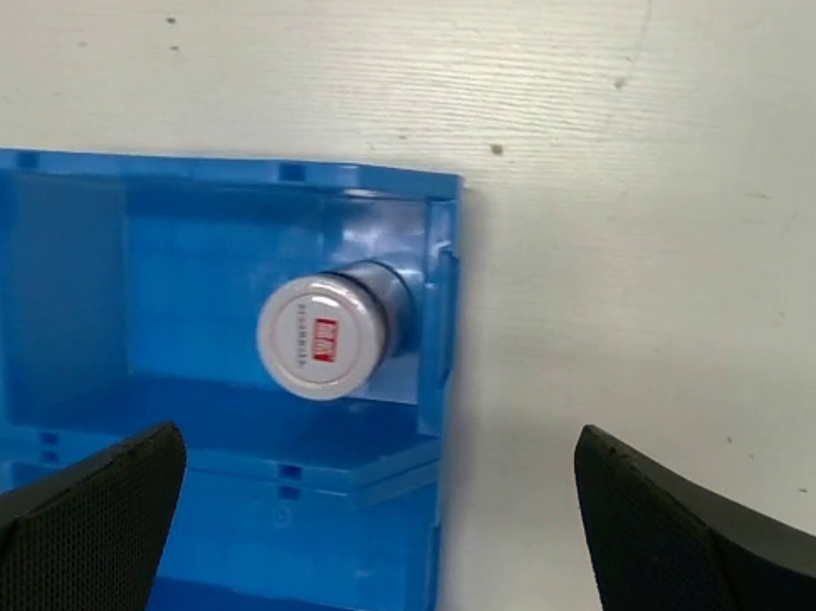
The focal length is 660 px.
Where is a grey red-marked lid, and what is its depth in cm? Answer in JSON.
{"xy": [321, 321], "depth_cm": 31.6}
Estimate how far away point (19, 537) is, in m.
0.086
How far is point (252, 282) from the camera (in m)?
0.421
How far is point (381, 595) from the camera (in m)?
0.448
